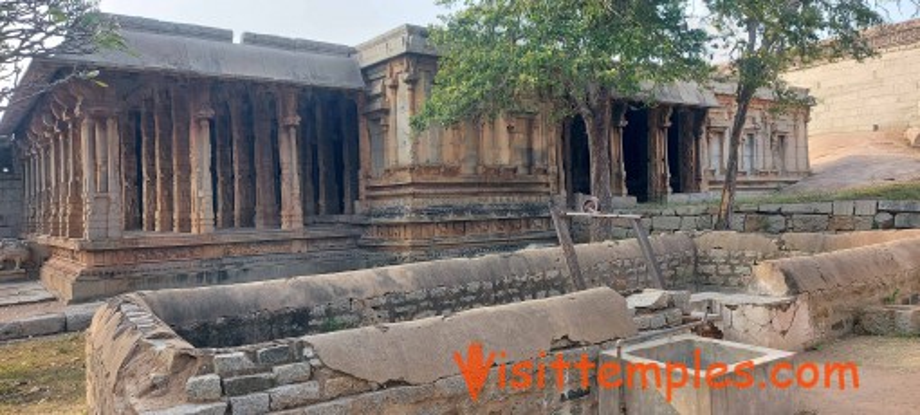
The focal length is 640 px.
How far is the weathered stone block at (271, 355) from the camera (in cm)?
371.3
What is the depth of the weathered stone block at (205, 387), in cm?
345.7
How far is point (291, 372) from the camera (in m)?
3.71
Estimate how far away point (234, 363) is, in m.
3.58
